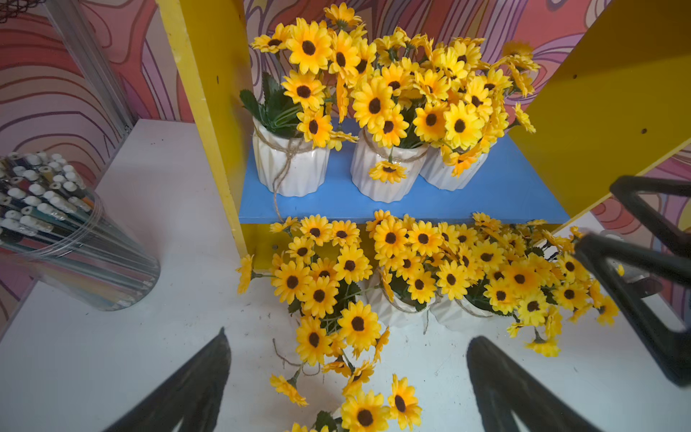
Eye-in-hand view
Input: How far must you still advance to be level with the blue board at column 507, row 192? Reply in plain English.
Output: Depth-wise, along the approach, the blue board at column 507, row 192 lies in front of the fingers by 29.3 cm.
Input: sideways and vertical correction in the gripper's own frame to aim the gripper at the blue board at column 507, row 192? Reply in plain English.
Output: To center the blue board at column 507, row 192 on the tool axis, the gripper moves 25.5 cm to the right and 5.9 cm down.
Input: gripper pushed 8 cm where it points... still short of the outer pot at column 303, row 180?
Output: yes
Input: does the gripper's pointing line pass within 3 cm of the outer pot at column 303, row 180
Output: no
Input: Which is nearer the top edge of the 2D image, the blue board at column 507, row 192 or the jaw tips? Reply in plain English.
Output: The blue board at column 507, row 192 is closer to the top edge than the jaw tips.
